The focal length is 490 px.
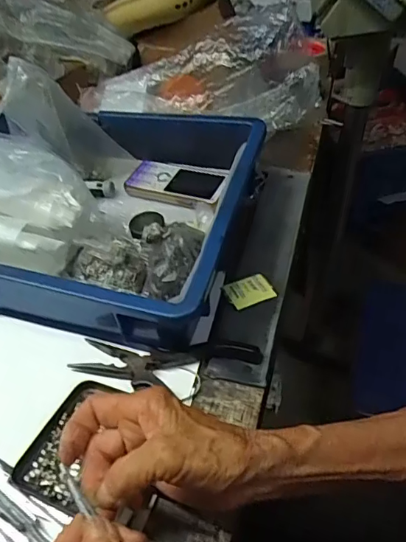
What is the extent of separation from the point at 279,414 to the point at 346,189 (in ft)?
1.884

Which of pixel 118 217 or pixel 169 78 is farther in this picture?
pixel 169 78

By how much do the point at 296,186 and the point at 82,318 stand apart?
32.5 cm

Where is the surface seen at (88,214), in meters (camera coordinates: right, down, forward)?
(-0.117, -0.057, 0.500)

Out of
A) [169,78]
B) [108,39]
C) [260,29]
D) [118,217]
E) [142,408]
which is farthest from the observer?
[108,39]

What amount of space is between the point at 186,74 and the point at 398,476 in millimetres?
588

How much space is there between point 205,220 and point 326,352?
0.836m

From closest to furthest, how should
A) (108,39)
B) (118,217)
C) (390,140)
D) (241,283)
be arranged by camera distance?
(241,283)
(118,217)
(108,39)
(390,140)

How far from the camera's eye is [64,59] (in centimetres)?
89.1

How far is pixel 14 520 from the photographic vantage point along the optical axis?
0.325 meters

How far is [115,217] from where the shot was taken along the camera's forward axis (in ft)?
1.849

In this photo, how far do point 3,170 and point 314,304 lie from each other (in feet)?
3.790

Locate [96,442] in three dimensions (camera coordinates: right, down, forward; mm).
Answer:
(-66, 106, 301)

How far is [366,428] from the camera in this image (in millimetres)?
307

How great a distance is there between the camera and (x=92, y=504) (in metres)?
0.282

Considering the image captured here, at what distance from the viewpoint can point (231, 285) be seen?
487 millimetres

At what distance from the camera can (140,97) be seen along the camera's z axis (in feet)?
2.124

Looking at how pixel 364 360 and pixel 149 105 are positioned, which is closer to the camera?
pixel 149 105

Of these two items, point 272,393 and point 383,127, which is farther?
point 383,127

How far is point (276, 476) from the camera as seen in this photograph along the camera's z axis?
28.5 centimetres

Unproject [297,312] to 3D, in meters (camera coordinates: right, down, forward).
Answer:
(0.286, 0.125, 1.479)

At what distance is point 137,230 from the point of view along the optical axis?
531mm

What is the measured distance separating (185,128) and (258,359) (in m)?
0.316
